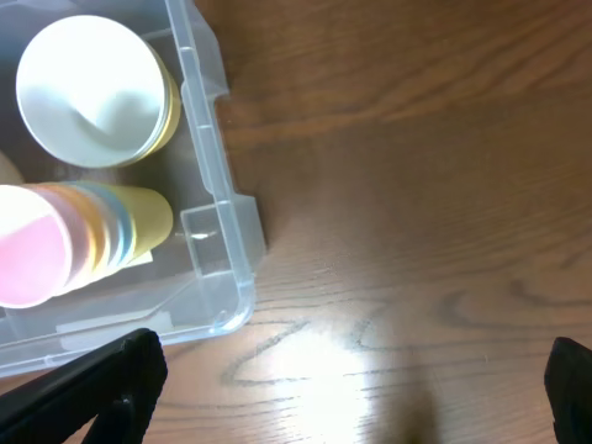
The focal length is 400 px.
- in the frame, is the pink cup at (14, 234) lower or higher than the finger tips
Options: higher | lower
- higher
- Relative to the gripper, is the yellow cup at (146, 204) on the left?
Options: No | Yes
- Yes
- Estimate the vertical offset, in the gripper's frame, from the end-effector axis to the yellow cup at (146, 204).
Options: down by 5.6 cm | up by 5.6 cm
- down by 5.6 cm
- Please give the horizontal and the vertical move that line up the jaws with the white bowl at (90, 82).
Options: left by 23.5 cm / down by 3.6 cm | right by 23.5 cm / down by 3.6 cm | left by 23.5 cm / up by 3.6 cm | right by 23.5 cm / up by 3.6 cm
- left by 23.5 cm / up by 3.6 cm
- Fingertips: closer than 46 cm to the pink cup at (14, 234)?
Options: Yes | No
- Yes
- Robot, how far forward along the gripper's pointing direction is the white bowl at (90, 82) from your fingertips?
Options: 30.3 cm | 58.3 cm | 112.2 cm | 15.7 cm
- 30.3 cm
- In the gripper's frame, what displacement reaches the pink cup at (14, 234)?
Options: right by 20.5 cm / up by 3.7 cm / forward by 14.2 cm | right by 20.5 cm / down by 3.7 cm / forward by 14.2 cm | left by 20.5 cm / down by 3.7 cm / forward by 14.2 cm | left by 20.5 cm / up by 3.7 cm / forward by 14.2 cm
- left by 20.5 cm / down by 3.7 cm / forward by 14.2 cm
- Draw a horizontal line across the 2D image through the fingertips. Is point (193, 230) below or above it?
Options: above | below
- above
